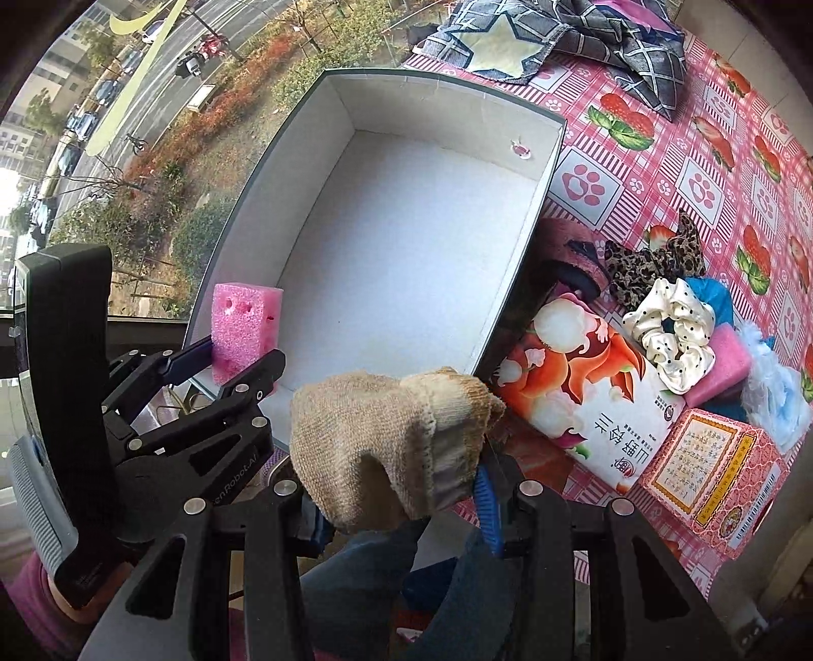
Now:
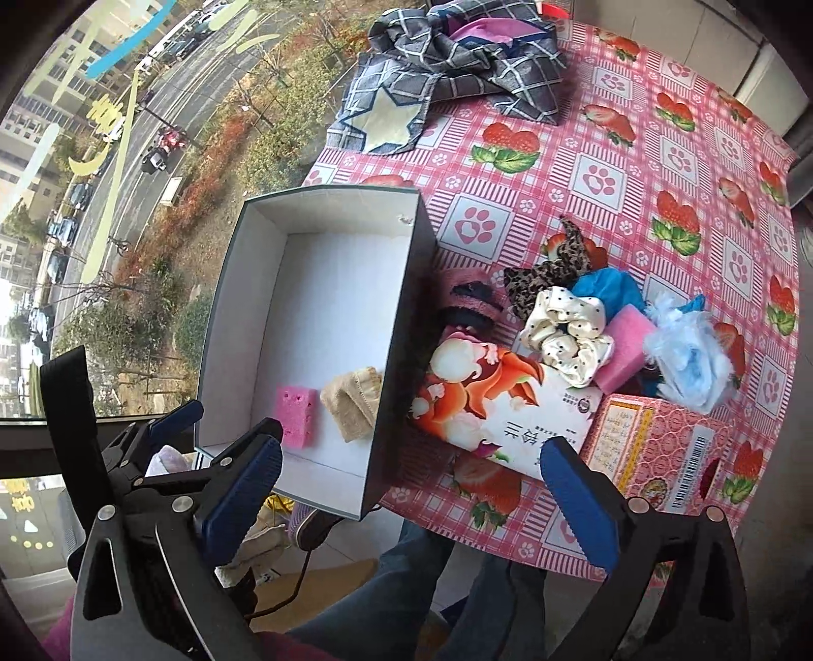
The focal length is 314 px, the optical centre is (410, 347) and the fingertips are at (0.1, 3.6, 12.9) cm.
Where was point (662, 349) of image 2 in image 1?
[771, 379]
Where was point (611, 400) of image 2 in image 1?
[693, 414]
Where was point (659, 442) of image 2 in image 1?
[751, 472]
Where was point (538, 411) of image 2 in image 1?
[631, 407]
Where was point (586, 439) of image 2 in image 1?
[660, 448]
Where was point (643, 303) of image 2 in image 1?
[733, 325]
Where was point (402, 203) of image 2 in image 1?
[534, 126]
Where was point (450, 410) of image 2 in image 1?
[545, 384]
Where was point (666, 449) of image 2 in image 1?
[752, 479]
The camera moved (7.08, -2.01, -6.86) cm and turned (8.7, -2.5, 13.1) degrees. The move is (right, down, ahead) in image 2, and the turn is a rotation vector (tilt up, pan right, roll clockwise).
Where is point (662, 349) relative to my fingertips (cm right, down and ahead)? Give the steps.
Match in image 1: (771, 379)
Lens distortion: too large to triangulate
Depth by eye ≈ 17.1 cm
Right of the camera ≈ 18.1 cm
Down from the camera ≈ 0.1 cm
Offset = (right, down, depth) - fingertips = (18.1, 0.1, 17.1) - (0.1, 3.6, 12.9) = (18.0, -3.5, 4.2) cm
Is that point where the fingertips would close? no
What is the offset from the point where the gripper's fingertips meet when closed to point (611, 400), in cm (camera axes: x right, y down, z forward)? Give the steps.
Match in image 1: (693, 414)
Lens distortion: too large to triangulate
Depth by eye ≈ 21.7 cm
Right of the camera ≈ 16.6 cm
Down from the camera ≈ 4.3 cm
Offset = (right, down, depth) - fingertips = (16.6, 4.3, 21.7) - (0.1, 3.6, 12.9) = (16.5, 0.7, 8.8) cm
Is that point where the fingertips would close? no
